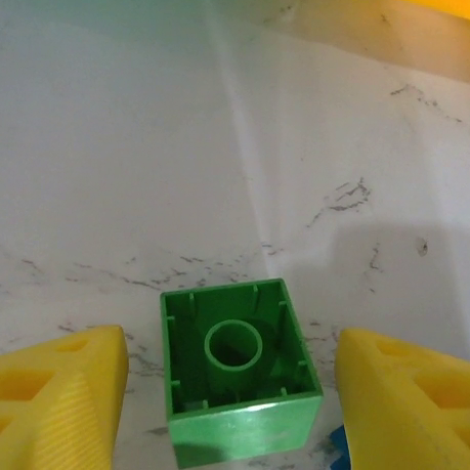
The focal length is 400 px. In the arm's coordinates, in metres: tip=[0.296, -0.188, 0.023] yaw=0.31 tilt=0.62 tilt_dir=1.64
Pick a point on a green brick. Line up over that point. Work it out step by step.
Green brick: at (238, 373)
Where the gripper would land: (232, 347)
Gap right in the picture ≈ -0.001 m
Gap up in the picture ≈ -0.003 m
Picture right, in the arm's axes = (cos(yaw), sin(yaw)) = (cos(0.31), sin(0.31)) = (0.952, 0.305)
Picture up, in the arm's axes = (-sin(yaw), cos(yaw)) = (-0.305, 0.952)
Move = gap right × picture right + gap up × picture up = -0.001 × (0.952, 0.305) + (-0.003) × (-0.305, 0.952) = (0.000, -0.003) m
Goal = tip + move = (0.296, -0.188) + (0.000, -0.003) = (0.296, -0.191) m
Length of the move = √(0.000² + (-0.003)²) = 0.003 m
Lined up before the move (within 0.02 m)? 0.003 < 0.02, so yes
